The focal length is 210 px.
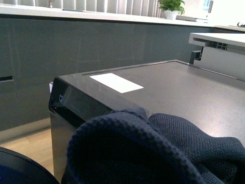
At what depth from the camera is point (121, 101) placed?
423 millimetres

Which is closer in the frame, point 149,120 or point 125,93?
point 149,120

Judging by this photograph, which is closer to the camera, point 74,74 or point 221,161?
point 221,161

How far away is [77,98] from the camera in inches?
17.95

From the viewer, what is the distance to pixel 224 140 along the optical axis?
74mm

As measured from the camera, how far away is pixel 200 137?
73 millimetres

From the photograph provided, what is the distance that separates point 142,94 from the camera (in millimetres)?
475

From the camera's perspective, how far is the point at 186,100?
1.553ft

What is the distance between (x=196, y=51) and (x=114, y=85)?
0.480m

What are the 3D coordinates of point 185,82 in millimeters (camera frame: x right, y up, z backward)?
(186, 27, -601)

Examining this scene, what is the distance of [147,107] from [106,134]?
1.151ft

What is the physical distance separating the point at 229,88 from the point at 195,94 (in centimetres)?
15.1

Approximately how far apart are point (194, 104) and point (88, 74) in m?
0.278

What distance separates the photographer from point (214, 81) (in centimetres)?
64.7

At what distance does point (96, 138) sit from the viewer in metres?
0.067

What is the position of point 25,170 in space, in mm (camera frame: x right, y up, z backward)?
(-240, -195, -524)

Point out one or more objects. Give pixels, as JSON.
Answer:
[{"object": "potted plant", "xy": [171, 5]}]

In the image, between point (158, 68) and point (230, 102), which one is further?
point (158, 68)
